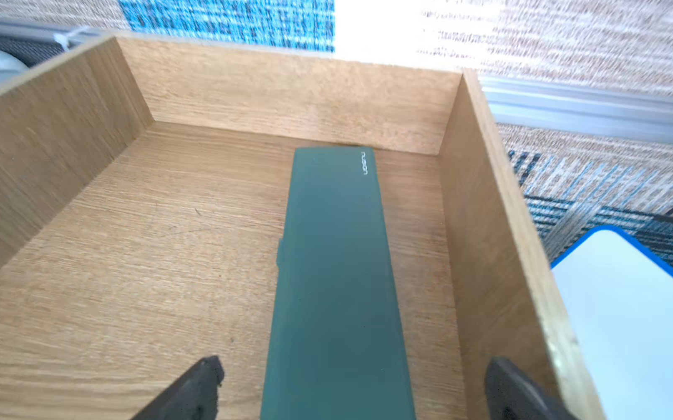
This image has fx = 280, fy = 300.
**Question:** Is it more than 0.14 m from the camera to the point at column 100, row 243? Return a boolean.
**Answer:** true

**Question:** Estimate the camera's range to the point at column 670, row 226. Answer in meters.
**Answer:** about 0.355 m

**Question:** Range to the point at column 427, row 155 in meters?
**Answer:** about 0.279 m

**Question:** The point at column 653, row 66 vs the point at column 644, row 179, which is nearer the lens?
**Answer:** the point at column 653, row 66

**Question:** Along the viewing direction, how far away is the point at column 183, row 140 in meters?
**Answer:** about 0.288 m

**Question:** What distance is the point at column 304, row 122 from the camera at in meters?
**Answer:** about 0.280 m

